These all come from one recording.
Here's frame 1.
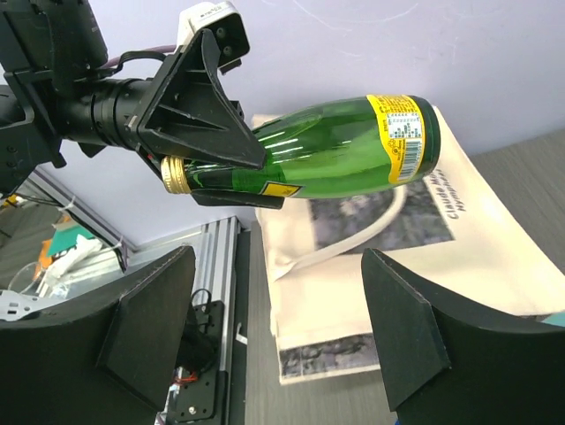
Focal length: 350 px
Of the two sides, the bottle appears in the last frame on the right.
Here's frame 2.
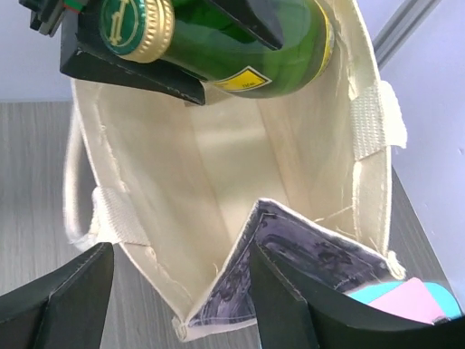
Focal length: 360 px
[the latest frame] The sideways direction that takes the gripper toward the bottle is left.
